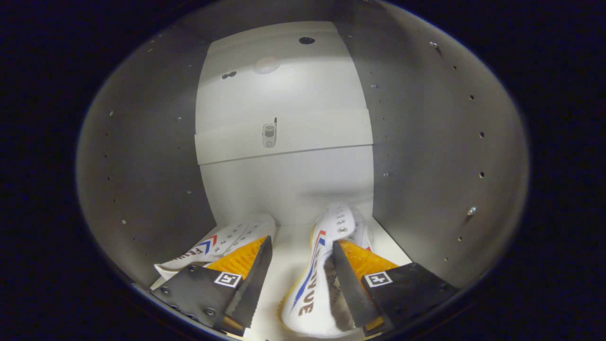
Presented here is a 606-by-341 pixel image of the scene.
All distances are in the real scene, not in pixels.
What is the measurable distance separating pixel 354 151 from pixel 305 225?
0.607 feet

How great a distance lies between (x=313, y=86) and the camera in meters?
0.24

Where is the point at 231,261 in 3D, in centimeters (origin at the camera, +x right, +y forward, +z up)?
(-5.7, 8.9, -7.3)

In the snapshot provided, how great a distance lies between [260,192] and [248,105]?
19.1cm

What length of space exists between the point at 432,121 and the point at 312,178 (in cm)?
21.6

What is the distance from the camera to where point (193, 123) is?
24.7cm

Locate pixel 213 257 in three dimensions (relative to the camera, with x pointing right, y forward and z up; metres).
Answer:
(-0.114, 0.138, -0.113)

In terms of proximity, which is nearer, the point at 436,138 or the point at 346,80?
the point at 436,138

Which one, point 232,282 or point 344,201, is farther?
point 344,201

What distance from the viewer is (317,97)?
0.25 meters

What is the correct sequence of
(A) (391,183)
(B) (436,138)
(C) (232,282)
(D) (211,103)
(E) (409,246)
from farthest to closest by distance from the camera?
(D) (211,103) → (A) (391,183) → (E) (409,246) → (B) (436,138) → (C) (232,282)

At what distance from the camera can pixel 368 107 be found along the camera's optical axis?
0.24 m

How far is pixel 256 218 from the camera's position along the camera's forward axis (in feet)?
0.89

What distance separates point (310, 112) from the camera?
251 millimetres

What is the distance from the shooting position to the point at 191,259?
11.9 centimetres

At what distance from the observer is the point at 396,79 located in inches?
4.76

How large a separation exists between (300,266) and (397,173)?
19.1 cm

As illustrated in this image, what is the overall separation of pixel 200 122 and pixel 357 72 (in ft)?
1.13

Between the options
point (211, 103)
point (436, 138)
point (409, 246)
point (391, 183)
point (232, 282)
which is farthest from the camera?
point (211, 103)

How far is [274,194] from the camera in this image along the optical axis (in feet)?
0.93

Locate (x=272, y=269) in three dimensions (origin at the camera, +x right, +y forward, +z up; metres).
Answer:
(-0.045, 0.165, -0.139)

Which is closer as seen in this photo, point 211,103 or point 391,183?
point 391,183

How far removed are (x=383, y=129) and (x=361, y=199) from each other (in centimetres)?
15.6
